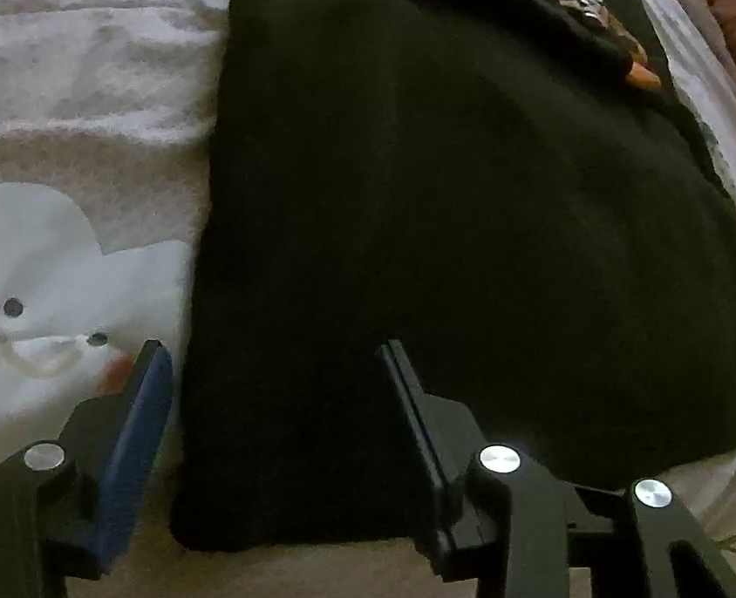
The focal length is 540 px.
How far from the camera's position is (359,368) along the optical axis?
0.484 feet

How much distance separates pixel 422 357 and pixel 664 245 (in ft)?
0.669

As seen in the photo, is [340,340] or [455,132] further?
[455,132]

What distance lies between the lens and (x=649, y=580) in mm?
58

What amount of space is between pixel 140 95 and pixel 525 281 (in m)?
0.148

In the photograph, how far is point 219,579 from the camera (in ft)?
0.393

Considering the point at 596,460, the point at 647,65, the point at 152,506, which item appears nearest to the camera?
the point at 152,506

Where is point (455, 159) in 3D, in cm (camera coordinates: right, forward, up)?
(3.3, 19.3, 5.0)

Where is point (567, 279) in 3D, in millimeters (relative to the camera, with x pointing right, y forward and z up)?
(83, 213, 6)

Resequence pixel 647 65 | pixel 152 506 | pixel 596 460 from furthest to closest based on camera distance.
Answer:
1. pixel 647 65
2. pixel 596 460
3. pixel 152 506

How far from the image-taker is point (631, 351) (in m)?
0.228

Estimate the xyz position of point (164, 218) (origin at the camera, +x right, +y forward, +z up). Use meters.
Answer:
(-0.055, 0.137, 0.021)

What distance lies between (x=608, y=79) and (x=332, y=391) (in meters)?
0.310

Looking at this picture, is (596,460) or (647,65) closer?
(596,460)

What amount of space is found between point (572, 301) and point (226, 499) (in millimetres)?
155

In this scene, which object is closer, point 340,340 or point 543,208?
point 340,340

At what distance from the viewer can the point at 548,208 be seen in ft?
0.725

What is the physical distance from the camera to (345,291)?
15.0 centimetres

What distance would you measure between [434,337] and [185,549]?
94 mm

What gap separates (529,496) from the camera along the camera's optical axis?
0.073 metres

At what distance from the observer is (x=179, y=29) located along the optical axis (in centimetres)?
16.0

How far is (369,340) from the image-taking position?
0.497 feet

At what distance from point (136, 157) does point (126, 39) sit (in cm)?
4.7
